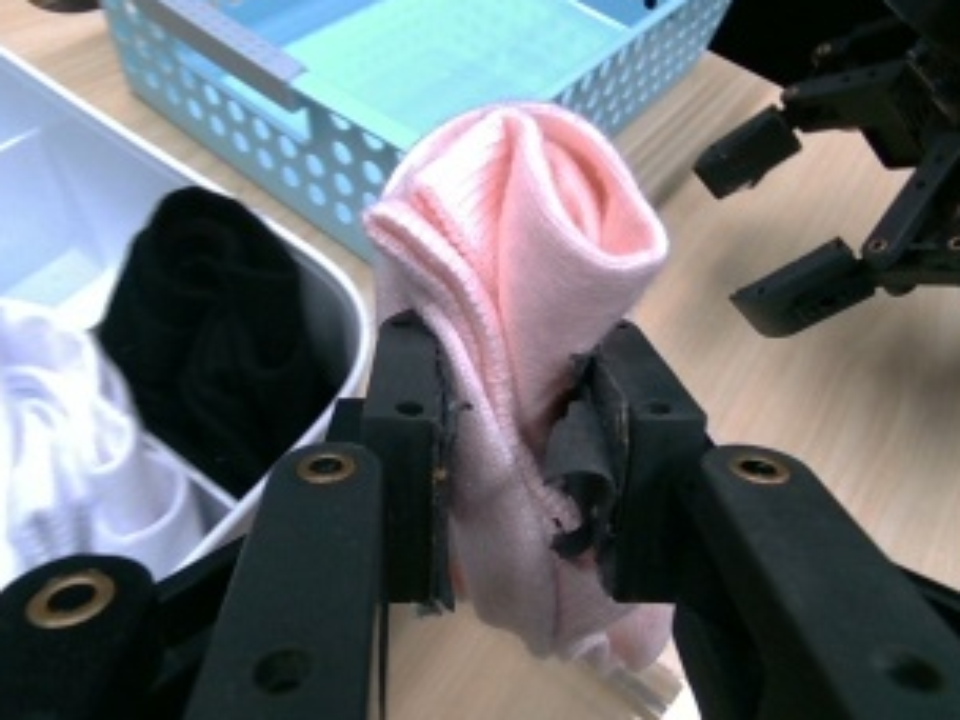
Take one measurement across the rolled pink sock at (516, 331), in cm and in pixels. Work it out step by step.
True size: about 7.5 cm
Endpoints: (516, 105), (516, 633)
Apparent size = 633 - 105 = 528 px
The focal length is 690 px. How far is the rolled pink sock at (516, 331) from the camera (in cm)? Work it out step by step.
Distance from the camera = focal length * true size / apparent size = 690 * 7.5 / 528 = 9.8 cm
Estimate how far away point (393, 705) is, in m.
0.20
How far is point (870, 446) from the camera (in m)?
0.28
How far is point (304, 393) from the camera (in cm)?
18.3
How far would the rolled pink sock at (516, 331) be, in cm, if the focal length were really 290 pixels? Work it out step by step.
Distance from the camera = focal length * true size / apparent size = 290 * 7.5 / 528 = 4.1 cm
